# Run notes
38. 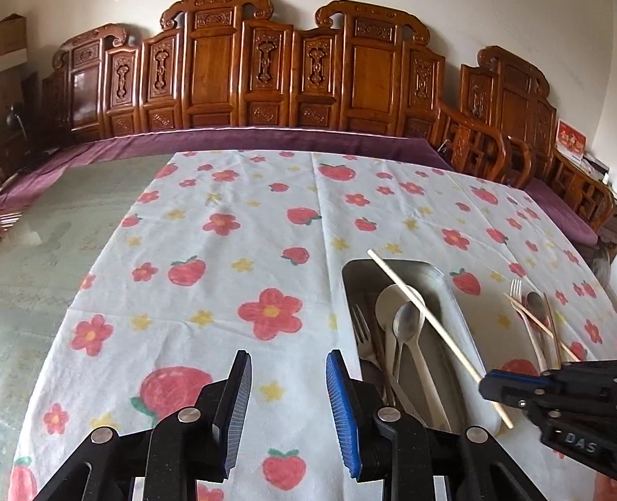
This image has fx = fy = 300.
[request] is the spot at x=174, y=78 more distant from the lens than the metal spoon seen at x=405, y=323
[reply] yes
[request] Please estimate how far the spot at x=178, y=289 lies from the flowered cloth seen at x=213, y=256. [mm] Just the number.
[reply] 69
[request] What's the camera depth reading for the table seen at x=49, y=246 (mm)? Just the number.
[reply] 371
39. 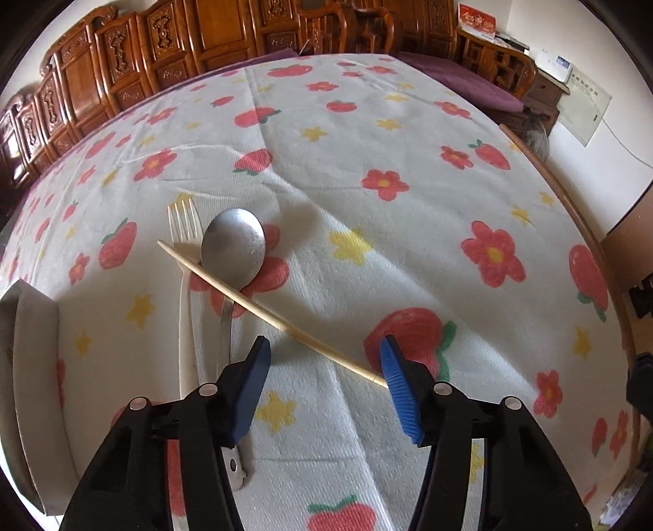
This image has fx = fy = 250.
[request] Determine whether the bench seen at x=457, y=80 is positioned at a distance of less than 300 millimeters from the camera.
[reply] no
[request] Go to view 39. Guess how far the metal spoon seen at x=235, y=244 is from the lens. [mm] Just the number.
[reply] 140
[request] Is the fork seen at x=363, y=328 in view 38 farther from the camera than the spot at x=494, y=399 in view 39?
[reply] yes
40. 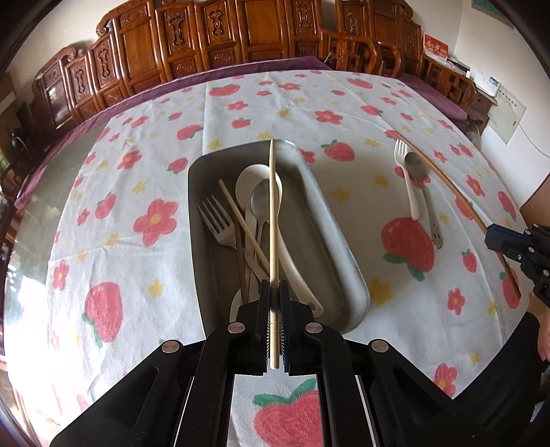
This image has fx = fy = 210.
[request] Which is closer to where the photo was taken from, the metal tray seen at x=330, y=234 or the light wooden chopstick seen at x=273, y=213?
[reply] light wooden chopstick
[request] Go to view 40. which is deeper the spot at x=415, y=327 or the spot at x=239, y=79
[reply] spot at x=239, y=79
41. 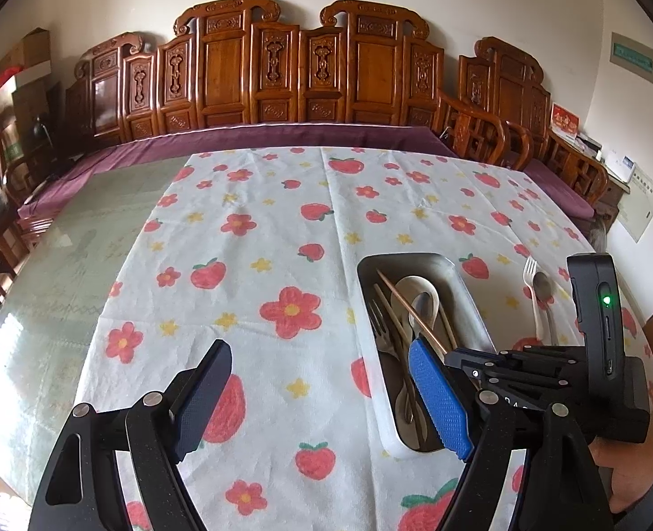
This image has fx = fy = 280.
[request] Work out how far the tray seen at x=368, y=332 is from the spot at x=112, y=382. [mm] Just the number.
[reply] 287
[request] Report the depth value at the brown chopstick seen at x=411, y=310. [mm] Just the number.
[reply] 287
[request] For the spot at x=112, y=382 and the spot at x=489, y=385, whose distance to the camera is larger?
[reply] spot at x=112, y=382
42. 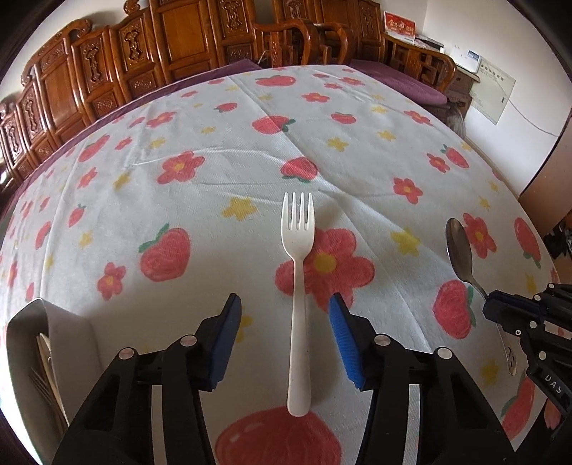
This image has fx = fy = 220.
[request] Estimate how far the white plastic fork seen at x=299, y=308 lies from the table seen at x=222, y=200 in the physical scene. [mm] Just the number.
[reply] 112
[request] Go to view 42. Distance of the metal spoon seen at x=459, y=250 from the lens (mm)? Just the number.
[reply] 123
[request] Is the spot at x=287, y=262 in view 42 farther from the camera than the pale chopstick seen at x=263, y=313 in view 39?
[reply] yes
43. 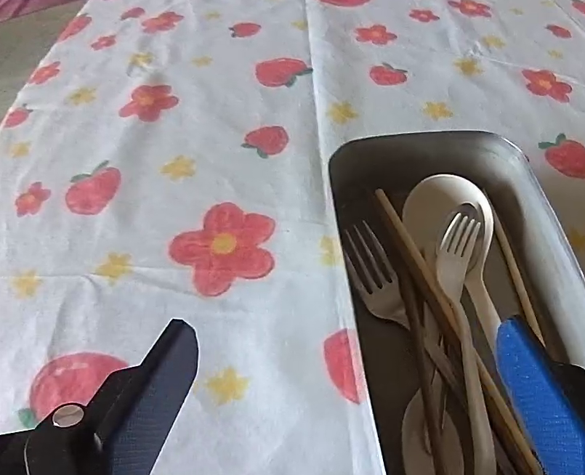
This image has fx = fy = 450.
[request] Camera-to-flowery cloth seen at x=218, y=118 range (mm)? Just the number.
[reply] 362
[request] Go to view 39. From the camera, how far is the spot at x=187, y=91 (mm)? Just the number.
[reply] 316
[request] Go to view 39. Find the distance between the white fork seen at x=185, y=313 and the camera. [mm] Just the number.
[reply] 135
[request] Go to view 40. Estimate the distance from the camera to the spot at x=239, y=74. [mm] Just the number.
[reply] 760
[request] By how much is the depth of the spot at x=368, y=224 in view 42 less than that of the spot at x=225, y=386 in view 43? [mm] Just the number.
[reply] 61
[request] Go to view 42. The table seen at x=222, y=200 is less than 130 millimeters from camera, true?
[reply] no
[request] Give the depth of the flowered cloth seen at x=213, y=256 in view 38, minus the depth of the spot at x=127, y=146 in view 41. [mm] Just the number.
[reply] -622
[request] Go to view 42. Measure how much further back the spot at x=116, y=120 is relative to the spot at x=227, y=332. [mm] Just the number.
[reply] 232
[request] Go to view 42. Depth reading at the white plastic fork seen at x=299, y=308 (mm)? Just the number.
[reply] 136
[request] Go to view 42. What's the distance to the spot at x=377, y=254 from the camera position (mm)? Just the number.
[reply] 157
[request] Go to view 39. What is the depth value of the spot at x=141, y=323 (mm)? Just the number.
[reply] 131
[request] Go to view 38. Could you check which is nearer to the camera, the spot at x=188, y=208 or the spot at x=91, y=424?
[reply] spot at x=91, y=424
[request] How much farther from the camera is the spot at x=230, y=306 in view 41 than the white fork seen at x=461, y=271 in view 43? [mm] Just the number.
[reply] 67
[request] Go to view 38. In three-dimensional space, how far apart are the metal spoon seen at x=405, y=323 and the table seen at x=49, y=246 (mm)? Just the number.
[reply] 566
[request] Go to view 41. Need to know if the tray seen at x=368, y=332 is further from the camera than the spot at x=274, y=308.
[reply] no
